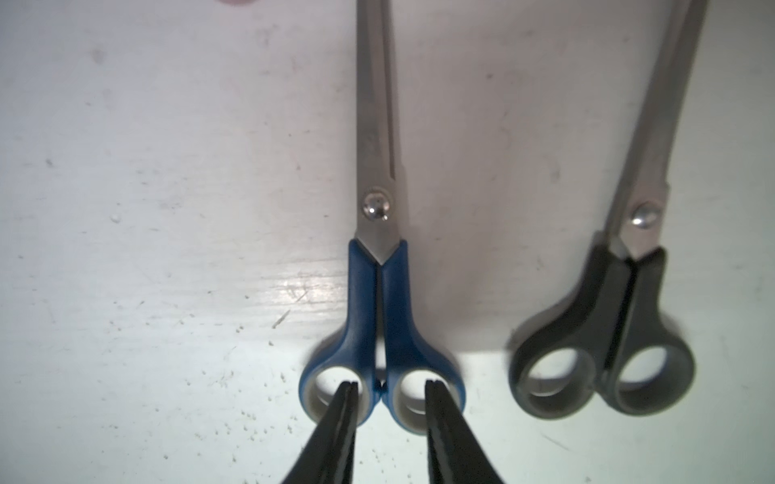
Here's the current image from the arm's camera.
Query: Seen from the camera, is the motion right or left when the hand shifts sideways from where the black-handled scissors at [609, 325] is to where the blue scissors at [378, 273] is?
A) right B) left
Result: B
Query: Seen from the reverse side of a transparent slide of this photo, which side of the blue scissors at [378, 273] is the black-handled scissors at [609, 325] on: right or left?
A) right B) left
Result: B
